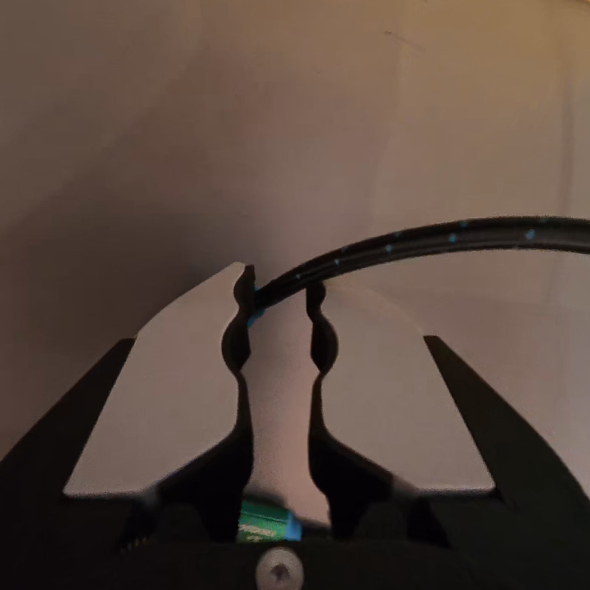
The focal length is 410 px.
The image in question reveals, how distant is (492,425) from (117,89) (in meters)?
0.191

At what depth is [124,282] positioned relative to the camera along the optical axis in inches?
6.86

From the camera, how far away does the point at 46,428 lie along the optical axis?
0.073 metres

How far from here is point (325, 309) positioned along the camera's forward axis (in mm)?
105

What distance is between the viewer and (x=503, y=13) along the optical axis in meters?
0.216

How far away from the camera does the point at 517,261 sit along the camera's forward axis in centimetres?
21.0

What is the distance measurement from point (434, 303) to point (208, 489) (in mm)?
157

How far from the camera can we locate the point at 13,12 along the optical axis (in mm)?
170

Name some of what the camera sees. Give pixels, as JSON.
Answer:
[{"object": "black blue-flecked hdmi cable", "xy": [536, 231]}]

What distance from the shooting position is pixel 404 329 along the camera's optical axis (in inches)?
3.87

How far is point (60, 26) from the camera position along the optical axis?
0.570 feet

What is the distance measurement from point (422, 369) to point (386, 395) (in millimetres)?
12

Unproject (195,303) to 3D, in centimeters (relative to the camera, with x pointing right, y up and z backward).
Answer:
(-2.6, -0.2, -10.7)

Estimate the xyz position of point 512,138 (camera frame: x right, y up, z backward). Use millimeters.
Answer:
(114, 81, -213)
